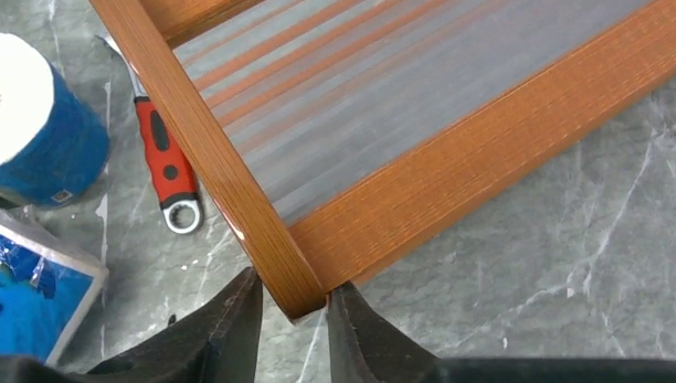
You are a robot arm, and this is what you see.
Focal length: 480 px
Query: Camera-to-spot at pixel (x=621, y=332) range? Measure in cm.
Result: About 41.6 cm from the camera.
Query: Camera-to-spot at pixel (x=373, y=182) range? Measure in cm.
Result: Close to 12.8 cm.
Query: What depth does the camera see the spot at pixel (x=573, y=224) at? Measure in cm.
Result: The depth is 44.0 cm.
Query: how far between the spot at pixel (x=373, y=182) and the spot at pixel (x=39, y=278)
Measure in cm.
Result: ~27.8 cm
